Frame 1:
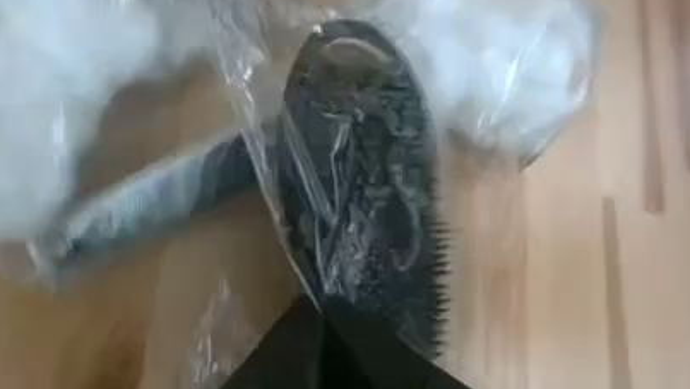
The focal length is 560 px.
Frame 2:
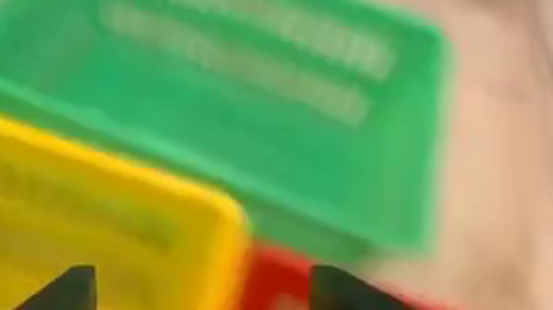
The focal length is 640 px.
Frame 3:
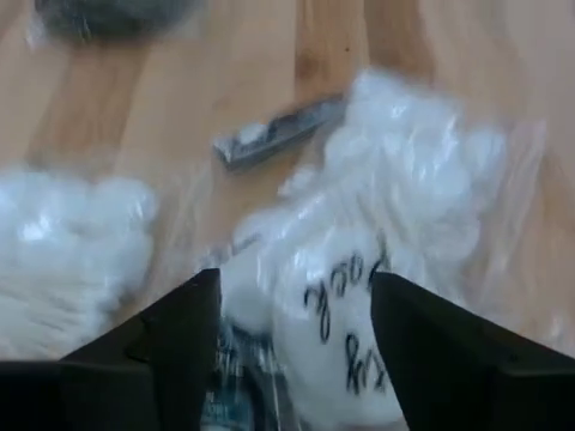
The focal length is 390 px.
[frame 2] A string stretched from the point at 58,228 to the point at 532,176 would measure 21.9 cm.
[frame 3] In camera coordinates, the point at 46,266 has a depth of 13.9 cm.
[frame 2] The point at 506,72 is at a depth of 36.0 cm.
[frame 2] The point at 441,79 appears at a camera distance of 24.8 cm.
